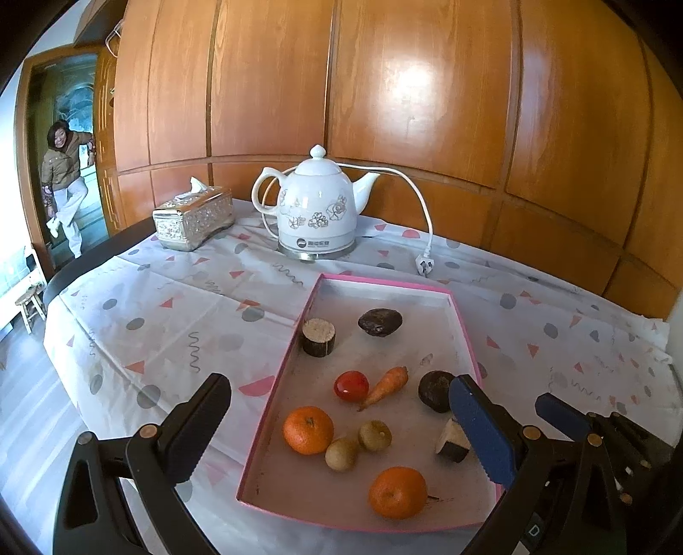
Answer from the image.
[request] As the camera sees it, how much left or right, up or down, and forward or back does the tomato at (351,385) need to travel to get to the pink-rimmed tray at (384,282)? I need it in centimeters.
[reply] 5.0 right, 9.5 up and 13.2 forward
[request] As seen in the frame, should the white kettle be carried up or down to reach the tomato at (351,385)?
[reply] down
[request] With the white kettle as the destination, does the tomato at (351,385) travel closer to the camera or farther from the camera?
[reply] farther
